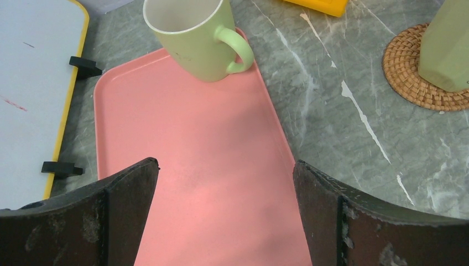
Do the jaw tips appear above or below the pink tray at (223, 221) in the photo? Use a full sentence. The jaw tips appear above the pink tray at (223, 221) in the photo.
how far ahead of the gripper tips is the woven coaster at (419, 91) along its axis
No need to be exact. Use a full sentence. The approach depth from the fingertips to the woven coaster at (419, 91) is about 11 cm.
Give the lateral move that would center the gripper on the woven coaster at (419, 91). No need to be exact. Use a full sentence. Measured sideways from the fingers, the position of the woven coaster at (419, 91) is 20 cm to the right.
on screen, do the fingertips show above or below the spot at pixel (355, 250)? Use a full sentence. In the photo, the fingertips are above the spot at pixel (355, 250).
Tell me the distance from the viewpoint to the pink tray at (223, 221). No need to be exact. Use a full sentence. The estimated depth of the pink tray at (223, 221) from the camera is 25 cm.
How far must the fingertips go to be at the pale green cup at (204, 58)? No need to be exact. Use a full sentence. The separation between the fingertips and the pale green cup at (204, 58) measures 14 cm.
